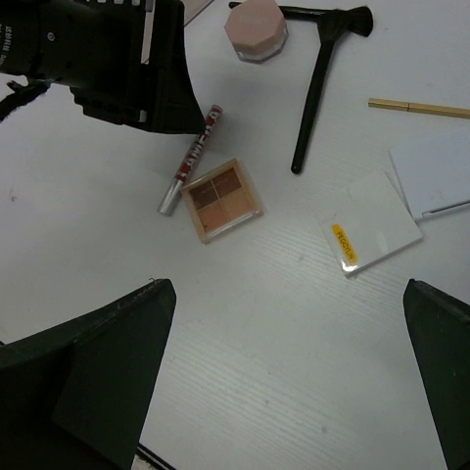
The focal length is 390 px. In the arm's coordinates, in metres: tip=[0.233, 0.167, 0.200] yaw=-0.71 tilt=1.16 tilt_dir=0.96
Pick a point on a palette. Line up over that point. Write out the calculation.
Palette: at (221, 200)
Where the gripper would land: (338, 322)
Offset right in the picture ≈ -0.112 m
Offset up in the picture ≈ 0.121 m
Picture right, in the arm's axes = (cos(yaw), sin(yaw)) = (cos(-0.71), sin(-0.71)) = (0.758, -0.652)
Picture up, in the arm's axes = (-sin(yaw), cos(yaw)) = (0.652, 0.758)
Move = offset right * picture right + offset up * picture up = -0.112 * (0.758, -0.652) + 0.121 * (0.652, 0.758) = (-0.006, 0.165) m
Goal = tip + move = (0.233, 0.167) + (-0.006, 0.165) = (0.227, 0.332) m
Distance to move = sqrt((-0.006)^2 + 0.165^2) = 0.165 m
Lined up before moving (within 0.02 m)? 0.165 >= 0.02, so no
